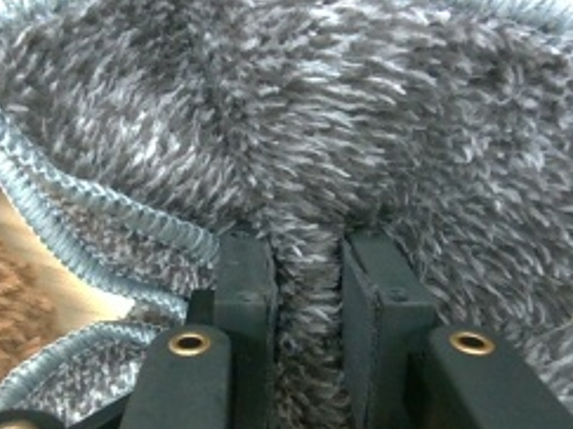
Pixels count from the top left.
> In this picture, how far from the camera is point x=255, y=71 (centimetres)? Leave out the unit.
9.0
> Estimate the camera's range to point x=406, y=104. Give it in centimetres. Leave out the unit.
8.9
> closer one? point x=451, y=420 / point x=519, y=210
point x=451, y=420
